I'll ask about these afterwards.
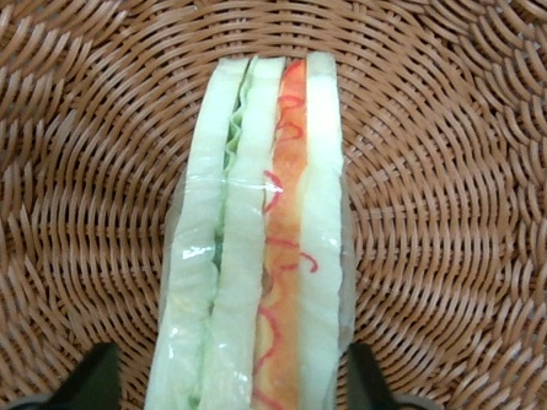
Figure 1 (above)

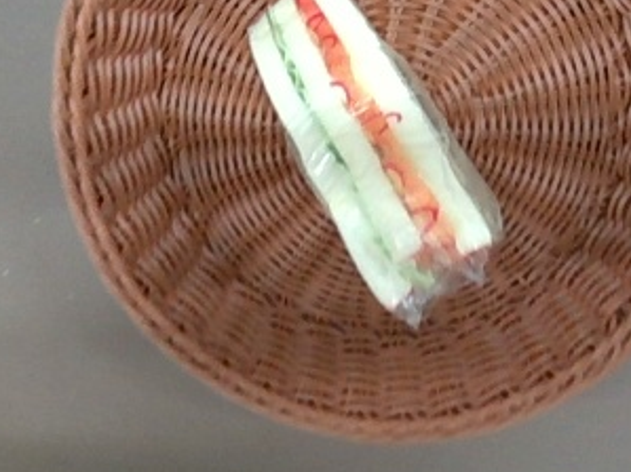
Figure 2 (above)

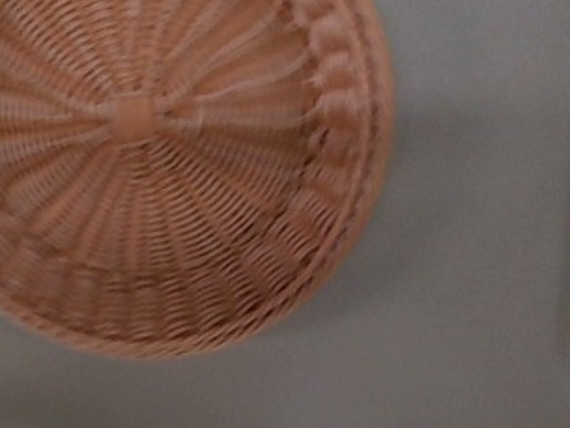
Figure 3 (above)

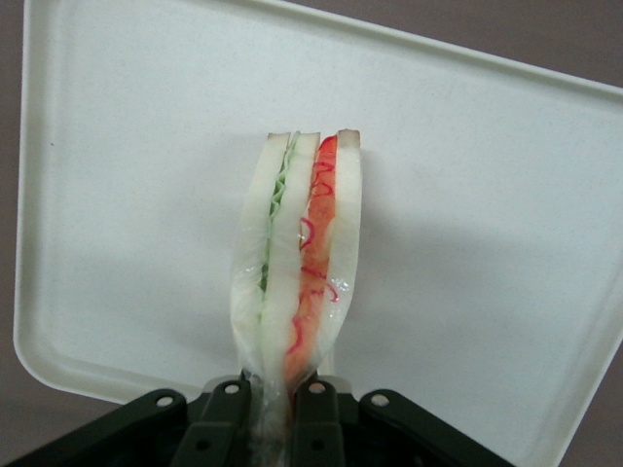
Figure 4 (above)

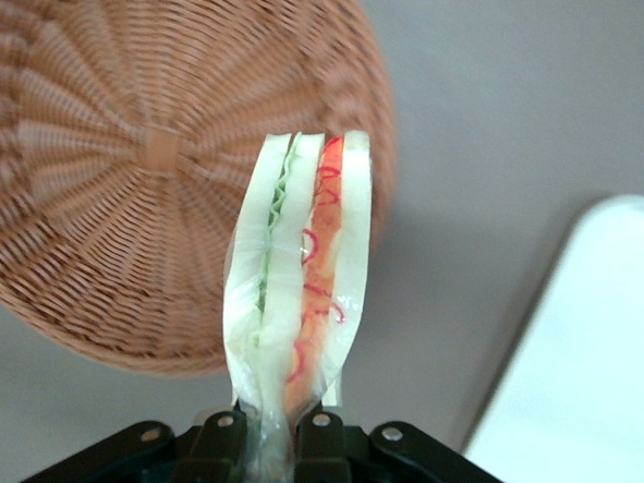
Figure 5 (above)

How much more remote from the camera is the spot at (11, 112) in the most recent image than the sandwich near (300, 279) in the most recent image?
Around 13.7 cm deeper.

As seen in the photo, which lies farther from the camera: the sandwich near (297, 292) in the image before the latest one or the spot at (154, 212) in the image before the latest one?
The spot at (154, 212) in the image before the latest one is the farther one.

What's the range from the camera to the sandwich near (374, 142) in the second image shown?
The sandwich near (374, 142) in the second image shown sits about 30.7 cm away.

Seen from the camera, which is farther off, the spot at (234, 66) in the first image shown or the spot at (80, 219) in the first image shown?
The spot at (80, 219) in the first image shown, by depth.

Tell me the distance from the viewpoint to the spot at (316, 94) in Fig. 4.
Roughly 21.5 cm.

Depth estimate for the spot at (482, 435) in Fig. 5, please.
33.8 cm, roughly.

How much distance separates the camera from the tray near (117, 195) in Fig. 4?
Around 23.4 cm.

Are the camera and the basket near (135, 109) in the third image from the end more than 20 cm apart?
yep

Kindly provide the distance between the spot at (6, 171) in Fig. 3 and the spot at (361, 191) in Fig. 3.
roughly 22.6 cm

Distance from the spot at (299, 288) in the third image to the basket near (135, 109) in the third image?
Estimated: 14.9 cm.

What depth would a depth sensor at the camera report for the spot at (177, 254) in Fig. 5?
30.5 cm or so.

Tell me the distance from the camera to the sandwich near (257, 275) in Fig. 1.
That's 13.2 cm.

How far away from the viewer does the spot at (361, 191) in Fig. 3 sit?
Roughly 41.9 cm.

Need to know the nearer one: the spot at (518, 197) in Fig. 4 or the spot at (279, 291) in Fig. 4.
Closer: the spot at (279, 291) in Fig. 4

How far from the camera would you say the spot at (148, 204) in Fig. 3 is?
46.5 cm, roughly.

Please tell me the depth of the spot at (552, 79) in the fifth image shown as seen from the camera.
Its depth is about 27.2 cm.

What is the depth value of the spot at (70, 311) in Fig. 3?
About 45.6 cm.

